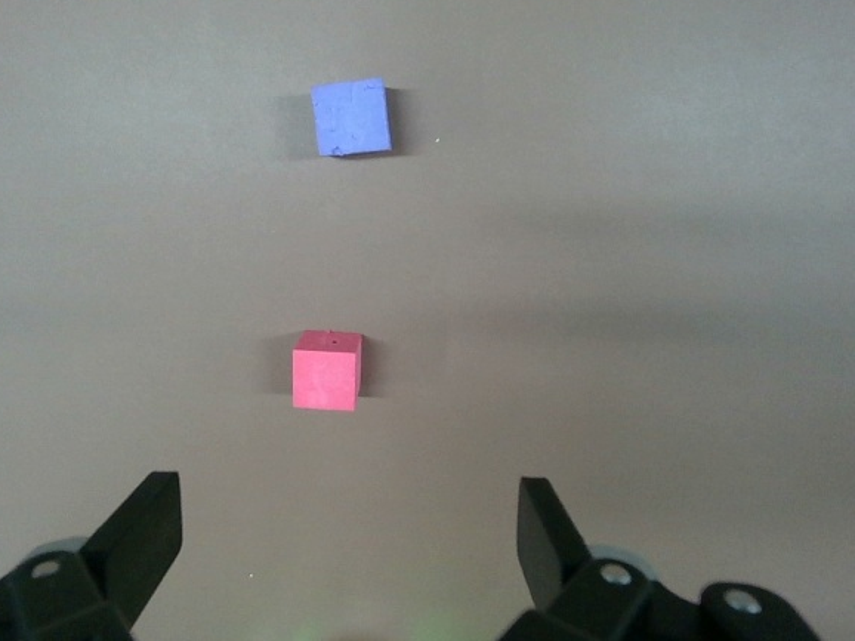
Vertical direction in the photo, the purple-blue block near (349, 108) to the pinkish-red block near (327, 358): down.
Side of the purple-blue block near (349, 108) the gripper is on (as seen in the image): right
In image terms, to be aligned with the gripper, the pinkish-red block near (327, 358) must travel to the right.
